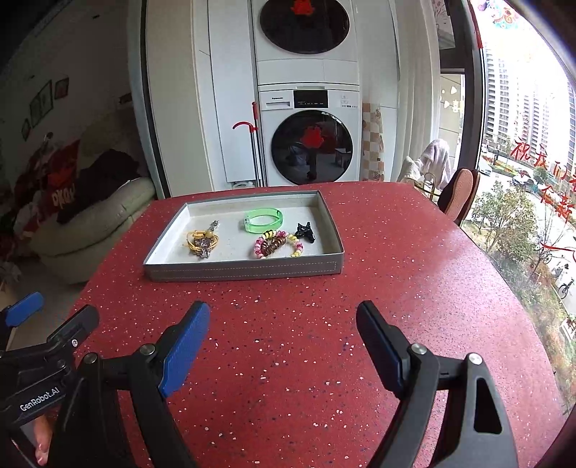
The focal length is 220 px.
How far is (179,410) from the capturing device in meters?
0.15

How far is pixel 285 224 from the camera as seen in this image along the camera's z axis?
405mm

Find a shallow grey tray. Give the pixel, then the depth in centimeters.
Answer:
(244, 271), 28.8 centimeters

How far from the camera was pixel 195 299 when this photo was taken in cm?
27.5

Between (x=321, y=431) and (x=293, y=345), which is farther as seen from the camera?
(x=293, y=345)

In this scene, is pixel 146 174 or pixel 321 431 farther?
pixel 146 174

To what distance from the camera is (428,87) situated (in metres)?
0.70

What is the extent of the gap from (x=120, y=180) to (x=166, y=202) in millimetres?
797

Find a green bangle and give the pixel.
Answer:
(263, 219)

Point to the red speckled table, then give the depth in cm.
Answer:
(396, 270), 29.2 cm

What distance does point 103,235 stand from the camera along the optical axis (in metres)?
0.81

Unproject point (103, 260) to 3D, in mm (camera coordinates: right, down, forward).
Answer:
(-387, 32, 365)

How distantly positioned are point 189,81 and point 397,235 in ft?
3.46

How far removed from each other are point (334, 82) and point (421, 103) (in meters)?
0.49

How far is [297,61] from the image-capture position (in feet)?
2.98

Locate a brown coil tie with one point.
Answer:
[276, 244]

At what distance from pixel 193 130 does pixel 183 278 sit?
901mm

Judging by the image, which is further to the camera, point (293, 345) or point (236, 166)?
point (236, 166)

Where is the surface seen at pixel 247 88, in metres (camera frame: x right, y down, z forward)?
(-0.197, -0.908, 1.032)

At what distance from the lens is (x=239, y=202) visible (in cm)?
45.4

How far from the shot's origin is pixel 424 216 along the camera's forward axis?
405mm
